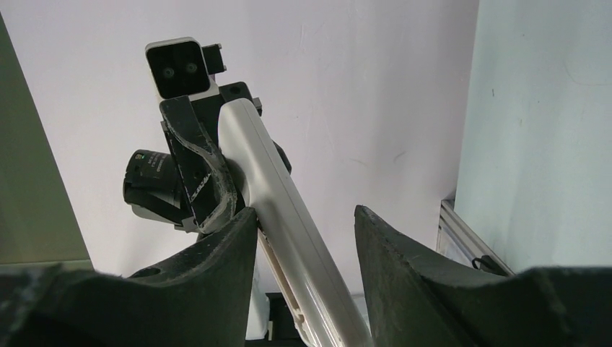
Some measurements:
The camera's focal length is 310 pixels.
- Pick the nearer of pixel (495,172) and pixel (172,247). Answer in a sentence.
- Pixel (495,172) is the nearer one.
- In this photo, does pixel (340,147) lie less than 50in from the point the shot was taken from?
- yep
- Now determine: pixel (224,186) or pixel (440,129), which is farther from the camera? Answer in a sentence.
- Pixel (440,129) lies farther out.
